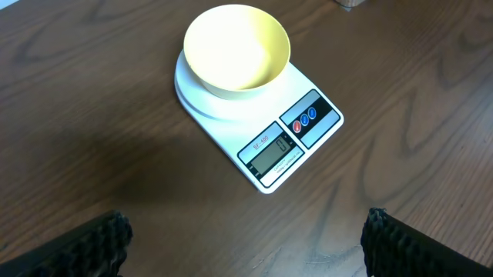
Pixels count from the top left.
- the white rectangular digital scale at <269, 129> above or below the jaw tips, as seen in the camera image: above
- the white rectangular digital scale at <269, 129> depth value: 31.3 centimeters
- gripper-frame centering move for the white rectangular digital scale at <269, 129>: 2.6 centimeters right; 5.6 centimeters down
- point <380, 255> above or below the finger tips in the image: below
